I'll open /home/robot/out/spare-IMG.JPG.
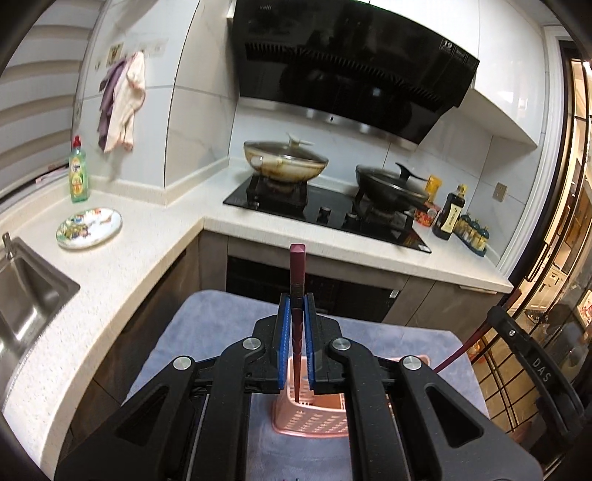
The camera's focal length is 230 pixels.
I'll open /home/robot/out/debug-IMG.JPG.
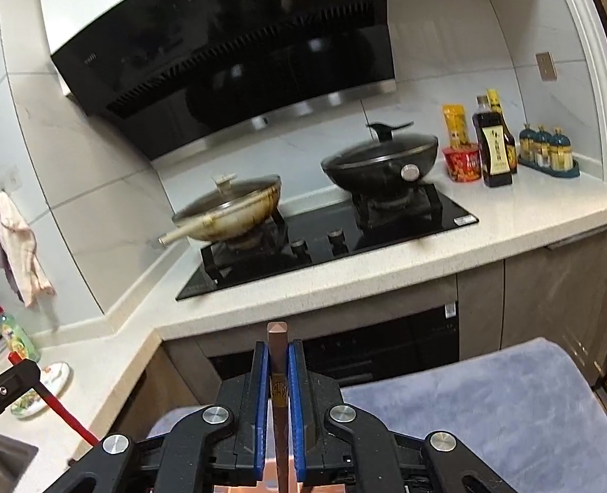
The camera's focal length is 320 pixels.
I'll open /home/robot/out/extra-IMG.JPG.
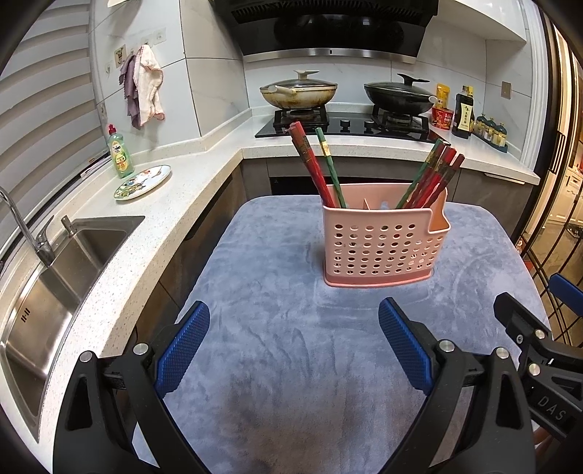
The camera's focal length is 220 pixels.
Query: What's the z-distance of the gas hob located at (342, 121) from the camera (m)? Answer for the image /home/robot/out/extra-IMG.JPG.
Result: 0.729 metres
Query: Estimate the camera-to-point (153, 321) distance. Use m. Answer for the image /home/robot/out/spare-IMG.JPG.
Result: 0.410 metres
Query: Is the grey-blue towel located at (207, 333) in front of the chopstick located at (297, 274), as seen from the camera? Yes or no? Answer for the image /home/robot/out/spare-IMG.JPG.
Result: no
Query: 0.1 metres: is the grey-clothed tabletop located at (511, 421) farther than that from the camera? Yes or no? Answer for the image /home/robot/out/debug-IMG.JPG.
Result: yes
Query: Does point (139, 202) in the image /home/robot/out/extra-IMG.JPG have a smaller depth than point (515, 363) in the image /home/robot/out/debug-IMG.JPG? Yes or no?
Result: no
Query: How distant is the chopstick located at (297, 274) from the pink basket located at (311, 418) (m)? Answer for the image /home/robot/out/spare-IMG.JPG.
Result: 0.200 metres
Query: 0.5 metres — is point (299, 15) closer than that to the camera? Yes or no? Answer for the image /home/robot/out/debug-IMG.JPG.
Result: no
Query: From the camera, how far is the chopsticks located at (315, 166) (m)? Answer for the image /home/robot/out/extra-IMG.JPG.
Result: 0.225 metres
